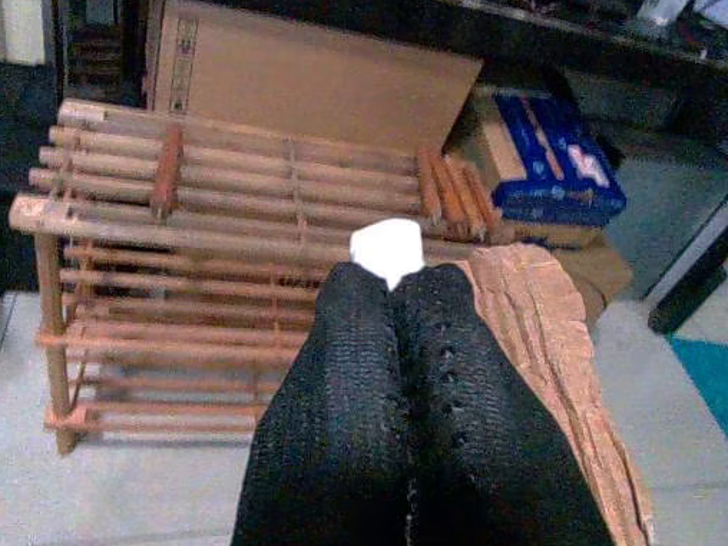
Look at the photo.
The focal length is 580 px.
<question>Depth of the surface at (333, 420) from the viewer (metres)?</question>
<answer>around 0.060 m</answer>
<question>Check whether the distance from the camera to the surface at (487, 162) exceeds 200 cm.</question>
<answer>nope</answer>
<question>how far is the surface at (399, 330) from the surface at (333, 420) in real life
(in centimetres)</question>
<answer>around 2.4 cm</answer>
